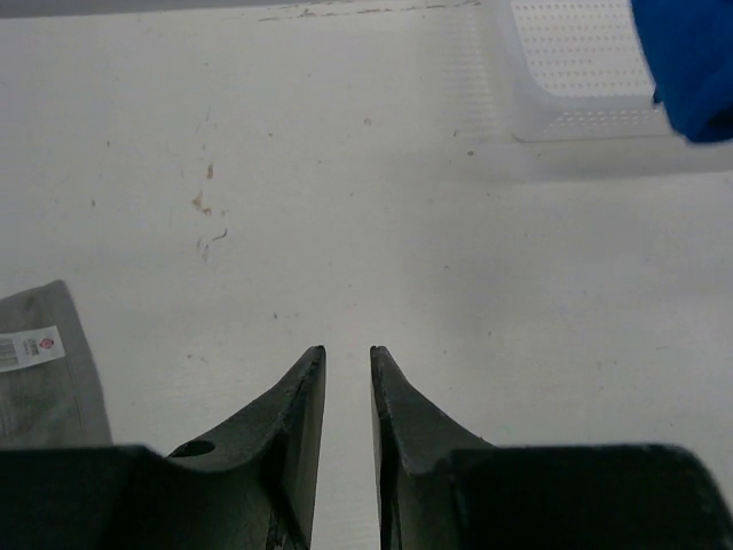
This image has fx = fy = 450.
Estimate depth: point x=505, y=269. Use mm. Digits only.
414
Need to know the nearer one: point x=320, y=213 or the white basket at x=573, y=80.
point x=320, y=213
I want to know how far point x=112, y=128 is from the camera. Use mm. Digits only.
427
